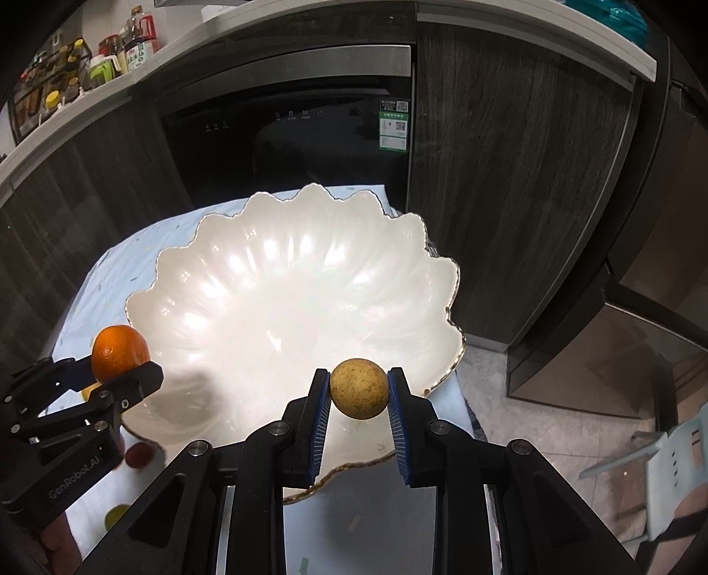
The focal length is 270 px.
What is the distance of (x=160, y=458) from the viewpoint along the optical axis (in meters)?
0.17

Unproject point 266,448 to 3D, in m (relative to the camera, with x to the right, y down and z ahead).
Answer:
(-0.025, 0.039, 0.064)

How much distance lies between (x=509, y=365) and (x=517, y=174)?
53.4 centimetres

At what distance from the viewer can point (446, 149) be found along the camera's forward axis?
34.4 cm

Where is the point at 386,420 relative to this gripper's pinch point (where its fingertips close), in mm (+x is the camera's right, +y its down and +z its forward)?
(16, 34, 25)

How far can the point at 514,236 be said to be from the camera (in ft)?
1.35

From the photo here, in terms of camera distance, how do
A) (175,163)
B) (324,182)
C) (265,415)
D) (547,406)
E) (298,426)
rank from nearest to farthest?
(298,426), (265,415), (324,182), (175,163), (547,406)

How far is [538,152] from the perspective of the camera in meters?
0.28

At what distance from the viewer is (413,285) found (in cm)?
21.6

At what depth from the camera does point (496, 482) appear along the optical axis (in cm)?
5.8

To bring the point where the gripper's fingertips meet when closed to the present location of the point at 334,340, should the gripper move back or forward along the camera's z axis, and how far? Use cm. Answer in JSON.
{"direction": "forward", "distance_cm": 9.7}

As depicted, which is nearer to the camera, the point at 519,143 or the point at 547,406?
the point at 519,143

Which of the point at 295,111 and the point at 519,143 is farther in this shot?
the point at 295,111

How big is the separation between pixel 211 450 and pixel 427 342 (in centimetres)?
14.8

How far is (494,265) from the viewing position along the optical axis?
0.48m

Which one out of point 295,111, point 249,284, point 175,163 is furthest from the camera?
point 175,163

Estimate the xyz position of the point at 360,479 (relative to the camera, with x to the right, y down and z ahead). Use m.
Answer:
(0.002, 0.122, 0.161)

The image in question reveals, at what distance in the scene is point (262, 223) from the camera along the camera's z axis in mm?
274

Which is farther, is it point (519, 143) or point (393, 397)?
point (519, 143)

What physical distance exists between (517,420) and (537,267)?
430mm

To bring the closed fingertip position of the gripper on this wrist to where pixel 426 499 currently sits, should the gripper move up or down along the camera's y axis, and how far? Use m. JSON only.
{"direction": "down", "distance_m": 0.097}

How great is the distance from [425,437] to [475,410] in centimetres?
67.7

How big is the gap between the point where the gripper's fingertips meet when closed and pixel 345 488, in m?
0.10

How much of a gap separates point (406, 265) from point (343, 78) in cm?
31.3

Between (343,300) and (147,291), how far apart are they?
0.645 feet

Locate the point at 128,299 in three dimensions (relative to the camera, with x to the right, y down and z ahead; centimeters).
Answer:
(-21.4, -0.4, 18.8)

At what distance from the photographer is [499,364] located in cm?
70.3
